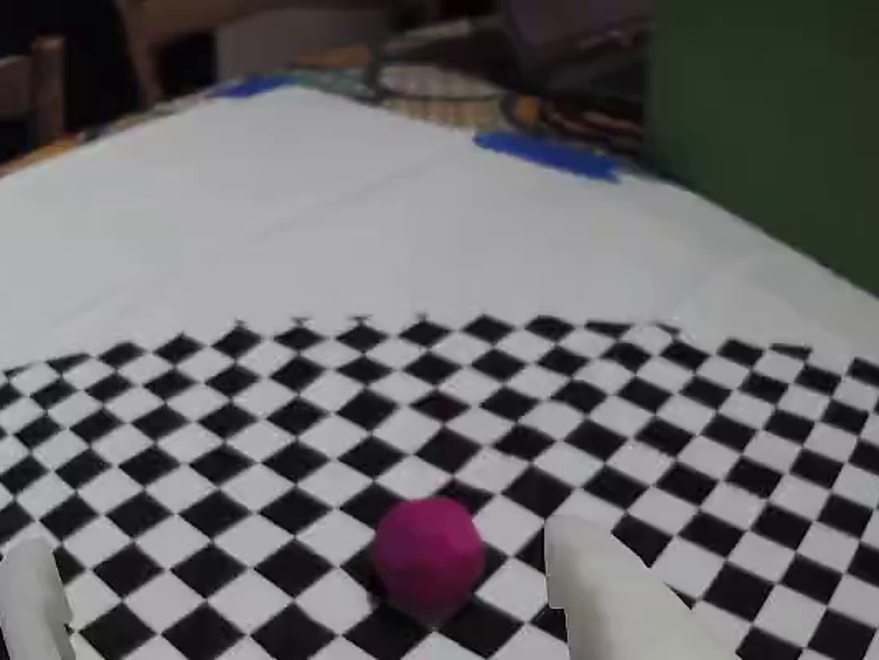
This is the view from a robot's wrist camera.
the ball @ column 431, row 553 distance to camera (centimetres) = 25.7
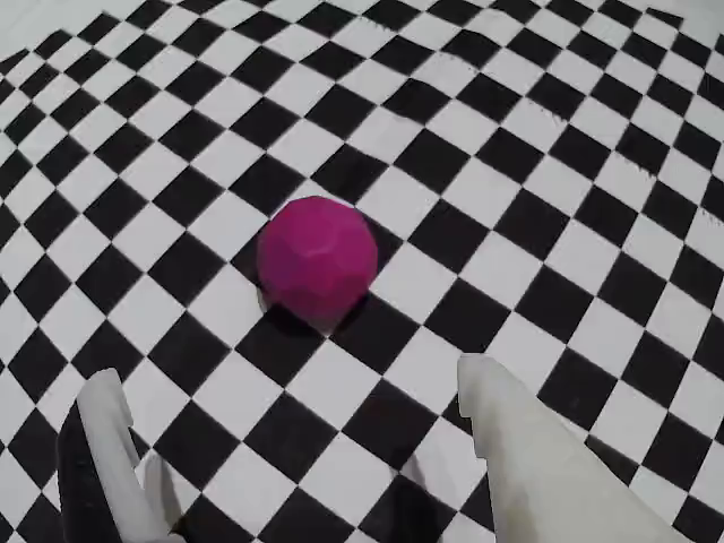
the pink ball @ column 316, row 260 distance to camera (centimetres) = 15.9
